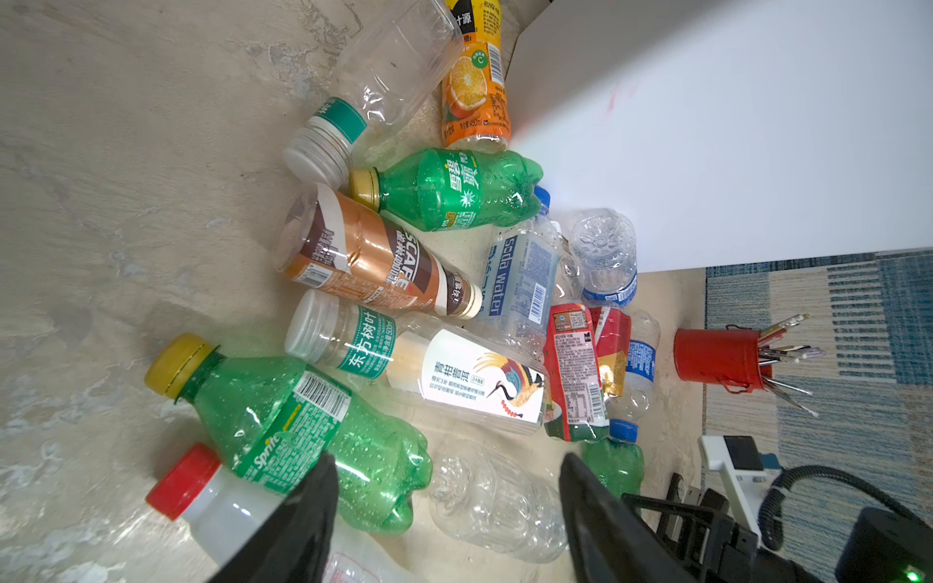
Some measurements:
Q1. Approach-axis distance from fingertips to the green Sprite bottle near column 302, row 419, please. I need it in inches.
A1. Approximately 2.4 inches.

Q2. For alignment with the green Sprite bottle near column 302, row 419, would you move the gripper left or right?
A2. Left.

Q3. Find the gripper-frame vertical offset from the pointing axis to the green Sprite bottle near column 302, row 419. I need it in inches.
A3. 1.9 inches down.

